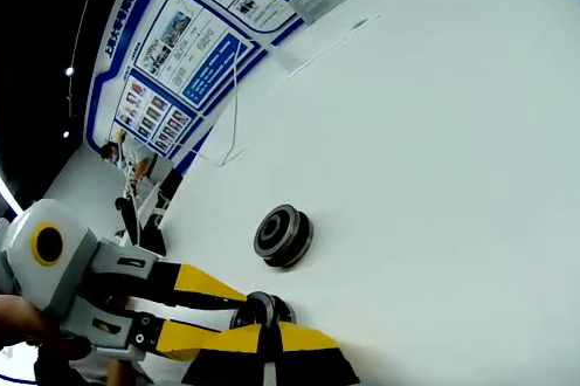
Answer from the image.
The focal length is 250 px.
Tell me the width of the black-ringed wheel seen at (282, 235) in the real world.
=> approx. 4.1 centimetres
Tell me the distance from the viewpoint to the held wheel seen at (260, 308).
=> approx. 13.4 centimetres
In the actual world, the black-ringed wheel seen at (282, 235) is how far from the held wheel seen at (260, 308)?
=> approx. 4.8 centimetres
